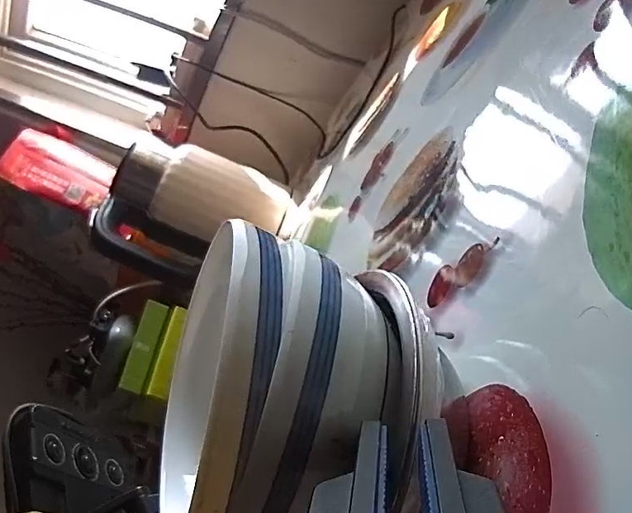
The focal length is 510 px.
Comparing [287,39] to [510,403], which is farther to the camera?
[287,39]

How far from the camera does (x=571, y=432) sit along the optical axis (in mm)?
113

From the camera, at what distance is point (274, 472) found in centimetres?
11.4

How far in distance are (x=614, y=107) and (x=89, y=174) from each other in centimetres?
89.7

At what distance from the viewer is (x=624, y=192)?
0.127 m

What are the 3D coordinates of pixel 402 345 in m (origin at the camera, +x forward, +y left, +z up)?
(0.134, -0.023, -0.024)

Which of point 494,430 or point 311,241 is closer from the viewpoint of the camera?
point 494,430

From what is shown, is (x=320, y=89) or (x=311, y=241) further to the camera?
(x=320, y=89)

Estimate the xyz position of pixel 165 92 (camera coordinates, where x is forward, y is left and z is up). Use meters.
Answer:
(0.835, 0.268, 0.287)

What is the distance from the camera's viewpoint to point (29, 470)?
0.208 meters

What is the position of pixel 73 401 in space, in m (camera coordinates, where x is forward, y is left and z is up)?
(1.222, 0.667, -0.369)

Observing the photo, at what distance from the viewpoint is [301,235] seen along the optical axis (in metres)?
0.560

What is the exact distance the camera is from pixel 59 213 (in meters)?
0.835

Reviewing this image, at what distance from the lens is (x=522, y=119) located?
0.665ft

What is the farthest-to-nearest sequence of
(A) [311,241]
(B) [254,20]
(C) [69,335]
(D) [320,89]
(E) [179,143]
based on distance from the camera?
(C) [69,335], (E) [179,143], (D) [320,89], (B) [254,20], (A) [311,241]

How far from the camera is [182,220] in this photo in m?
0.607

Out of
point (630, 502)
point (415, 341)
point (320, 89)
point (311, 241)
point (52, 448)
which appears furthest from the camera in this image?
point (320, 89)

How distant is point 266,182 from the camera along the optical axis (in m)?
0.651

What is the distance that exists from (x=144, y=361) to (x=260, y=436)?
69.8 cm

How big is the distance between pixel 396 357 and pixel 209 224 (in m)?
0.507

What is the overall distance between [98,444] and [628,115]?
0.312 meters

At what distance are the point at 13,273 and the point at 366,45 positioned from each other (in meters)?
1.004

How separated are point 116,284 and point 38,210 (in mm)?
207
